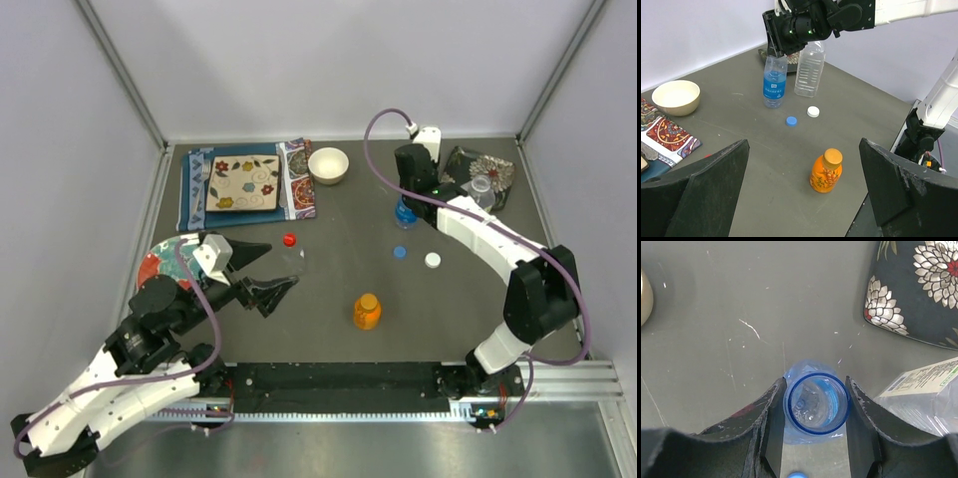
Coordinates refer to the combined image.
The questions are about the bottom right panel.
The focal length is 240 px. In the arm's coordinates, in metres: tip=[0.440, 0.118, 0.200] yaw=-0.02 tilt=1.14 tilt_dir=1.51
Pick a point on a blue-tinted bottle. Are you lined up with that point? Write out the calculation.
Blue-tinted bottle: pixel (814, 404)
Going straight down, the gripper lands at: (817, 383)
Error right in the image ≈ -0.001 m
Error up in the image ≈ -0.013 m
Image right, in the arm's axes = (cos(yaw), sin(yaw)) = (cos(-0.02), sin(-0.02)) = (1.000, -0.020)
Image up, in the arm's axes = (-sin(yaw), cos(yaw)) = (0.020, 1.000)
Move = error right · image right + error up · image up = -0.001 · (1.000, -0.020) + (-0.013) · (0.020, 1.000) = (-0.001, -0.013) m
New position = tip + move = (0.440, 0.118) + (-0.001, -0.013) = (0.439, 0.105) m
Distance to move = √((-0.001)² + (-0.013)²) = 0.013 m
Lined up (within 0.02 m)? 0.013 < 0.02, so yes
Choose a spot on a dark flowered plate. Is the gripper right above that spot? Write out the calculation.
Dark flowered plate: pixel (932, 282)
Going straight down, the gripper lands at: (817, 383)
Error right in the image ≈ 0.193 m
Error up in the image ≈ 0.184 m
Image right, in the arm's axes = (cos(yaw), sin(yaw)) = (cos(-0.02), sin(-0.02)) = (1.000, -0.020)
Image up, in the arm's axes = (-sin(yaw), cos(yaw)) = (0.020, 1.000)
Move = error right · image right + error up · image up = 0.193 · (1.000, -0.020) + 0.184 · (0.020, 1.000) = (0.197, 0.180) m
New position = tip + move = (0.440, 0.118) + (0.197, 0.180) = (0.637, 0.298) m
Distance to move = √(0.197² + 0.180²) = 0.267 m
Lined up (within 0.02 m)? 0.267 ≥ 0.02, so no
